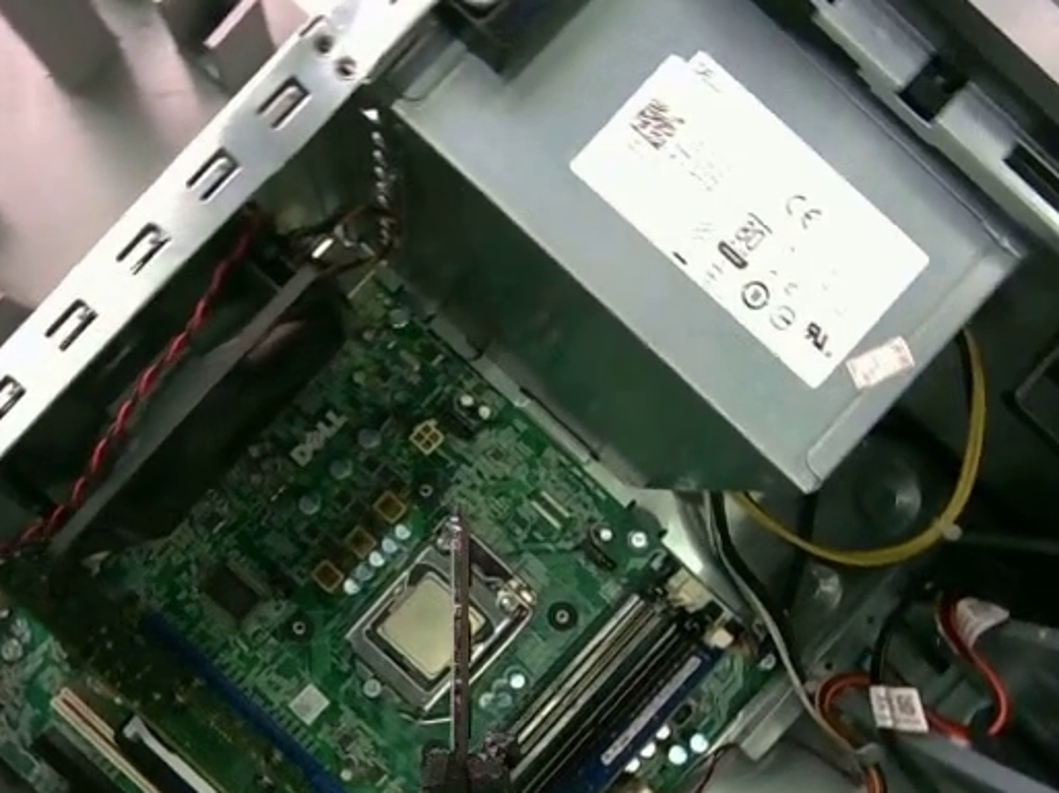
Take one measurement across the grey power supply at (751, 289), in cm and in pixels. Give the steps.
Physical size ≈ 11.8 cm
Edges: (512, 75), (886, 410)
Apparent size = √((886 - 512)² + (410 - 75)²) = 502 px
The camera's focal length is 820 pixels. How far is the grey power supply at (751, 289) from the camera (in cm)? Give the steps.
Distance = focal length · physical size / apparent size = 820 · 11.8 / 502 = 19.3 cm
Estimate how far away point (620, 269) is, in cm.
19.1
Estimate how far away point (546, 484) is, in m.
0.332
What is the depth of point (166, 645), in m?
0.314
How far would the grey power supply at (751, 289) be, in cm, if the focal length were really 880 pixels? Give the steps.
Distance = focal length · physical size / apparent size = 880 · 11.8 / 502 = 20.7 cm
